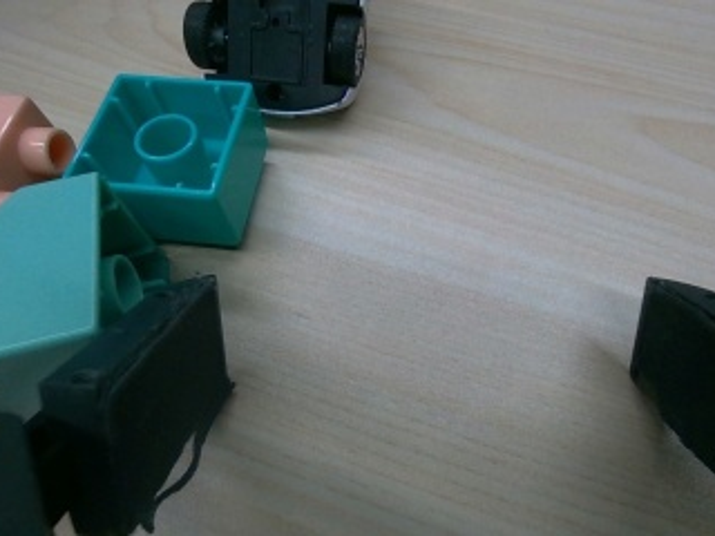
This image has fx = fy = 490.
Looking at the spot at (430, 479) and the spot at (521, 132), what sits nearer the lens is the spot at (430, 479).
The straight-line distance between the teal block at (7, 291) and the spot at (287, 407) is 51mm.
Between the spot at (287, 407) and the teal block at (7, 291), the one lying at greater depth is the spot at (287, 407).
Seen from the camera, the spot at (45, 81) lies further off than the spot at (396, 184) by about 26mm.
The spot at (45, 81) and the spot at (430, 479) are 155mm apart.
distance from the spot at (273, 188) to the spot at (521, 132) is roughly 68mm
